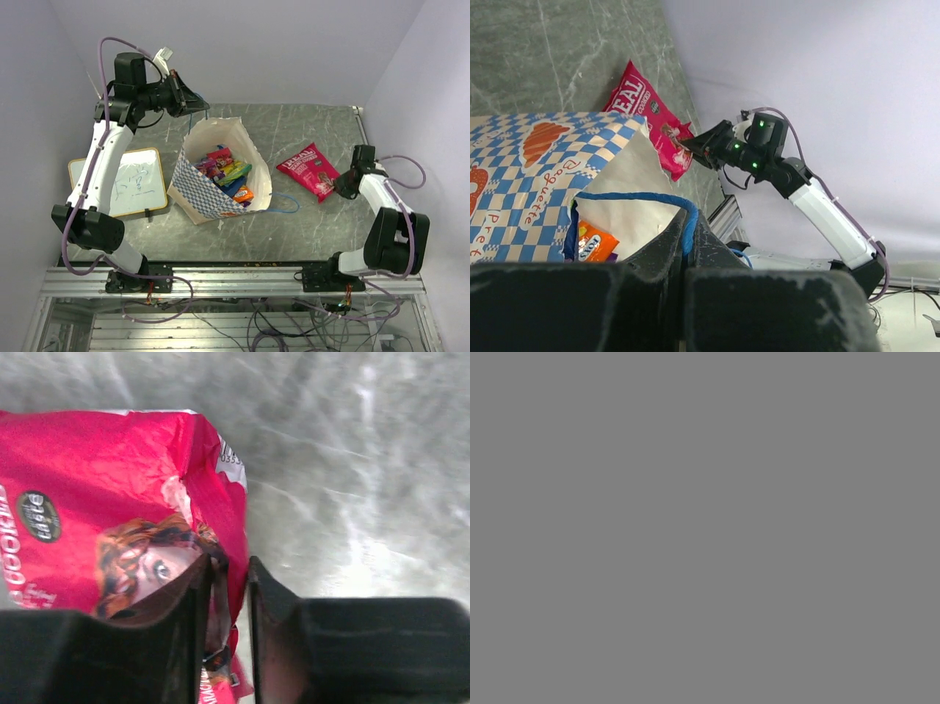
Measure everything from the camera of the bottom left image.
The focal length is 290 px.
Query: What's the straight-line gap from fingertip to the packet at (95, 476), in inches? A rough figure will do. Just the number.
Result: 3
